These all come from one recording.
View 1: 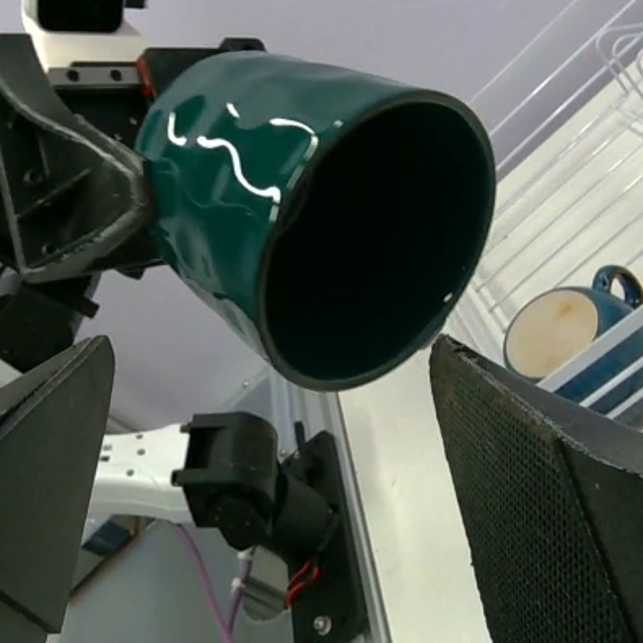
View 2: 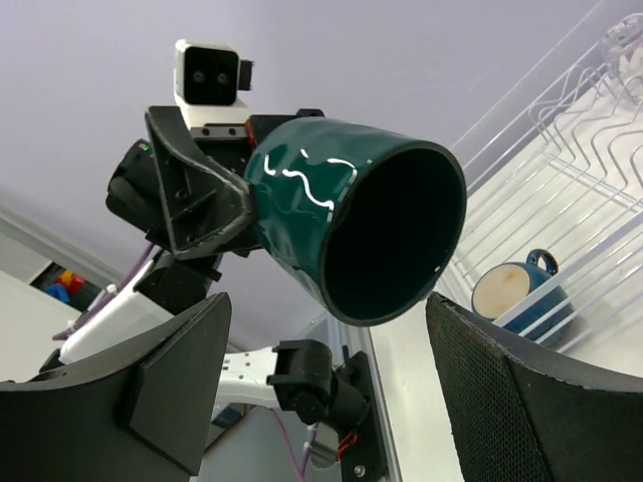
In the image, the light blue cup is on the right.
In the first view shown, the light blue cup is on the right.
